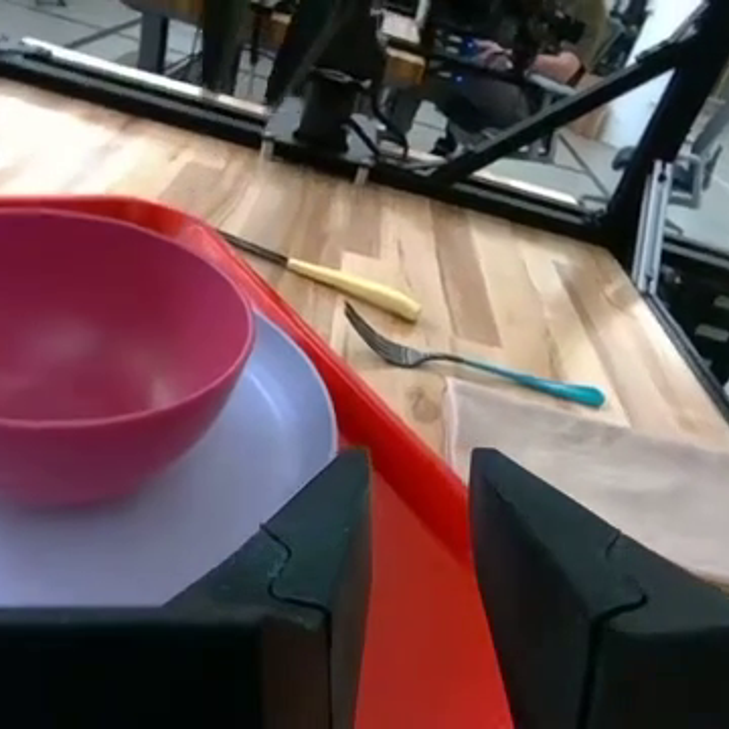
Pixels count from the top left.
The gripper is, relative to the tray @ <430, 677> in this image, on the left.
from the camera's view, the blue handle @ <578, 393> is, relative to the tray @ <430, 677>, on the right.
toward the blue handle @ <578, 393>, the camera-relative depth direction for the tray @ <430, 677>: farther
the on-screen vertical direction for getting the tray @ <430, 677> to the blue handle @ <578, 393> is up
